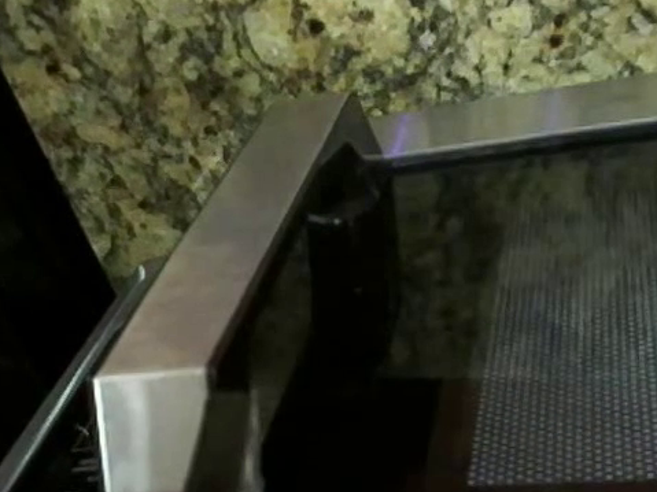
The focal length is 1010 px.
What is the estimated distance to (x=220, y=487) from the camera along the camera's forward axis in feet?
0.413

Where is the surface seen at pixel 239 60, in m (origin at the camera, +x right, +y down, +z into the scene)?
(-0.036, -0.075, 0.421)

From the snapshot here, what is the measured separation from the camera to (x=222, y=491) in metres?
0.125

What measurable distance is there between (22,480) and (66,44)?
195 mm

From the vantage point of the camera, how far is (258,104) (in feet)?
1.410

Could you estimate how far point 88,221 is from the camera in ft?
1.563

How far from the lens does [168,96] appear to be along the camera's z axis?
1.429 feet

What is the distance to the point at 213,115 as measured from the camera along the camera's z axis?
43.6cm

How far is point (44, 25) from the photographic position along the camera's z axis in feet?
1.411

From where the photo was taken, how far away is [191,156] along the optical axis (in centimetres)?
44.8

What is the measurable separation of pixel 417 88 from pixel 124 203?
148 mm

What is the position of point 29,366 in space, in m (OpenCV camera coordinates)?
(-0.134, 0.054, 0.450)

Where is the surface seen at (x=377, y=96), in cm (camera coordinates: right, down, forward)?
(2.0, -6.0, 41.7)

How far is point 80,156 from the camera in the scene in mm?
459

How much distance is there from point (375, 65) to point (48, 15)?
0.449 ft
